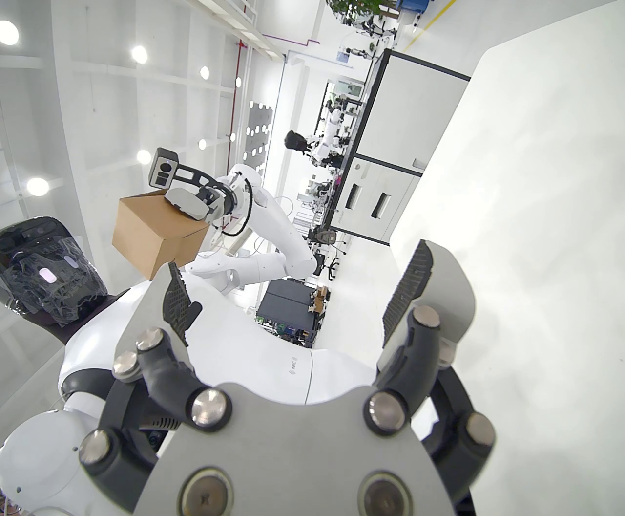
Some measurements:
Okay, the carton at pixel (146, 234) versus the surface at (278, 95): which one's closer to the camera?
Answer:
carton at pixel (146, 234)
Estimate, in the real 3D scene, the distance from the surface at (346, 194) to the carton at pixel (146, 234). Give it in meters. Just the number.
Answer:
0.996
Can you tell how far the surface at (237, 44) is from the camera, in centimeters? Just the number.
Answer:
544.1
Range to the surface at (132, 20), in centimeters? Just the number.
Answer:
305.5
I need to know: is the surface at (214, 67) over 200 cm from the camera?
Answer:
yes
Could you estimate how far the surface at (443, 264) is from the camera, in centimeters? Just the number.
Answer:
8.6
